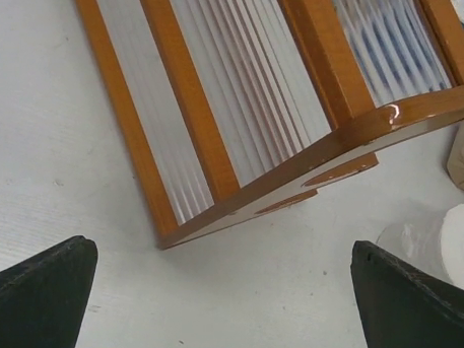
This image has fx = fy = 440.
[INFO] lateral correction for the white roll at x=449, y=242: right
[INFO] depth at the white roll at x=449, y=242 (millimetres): 467
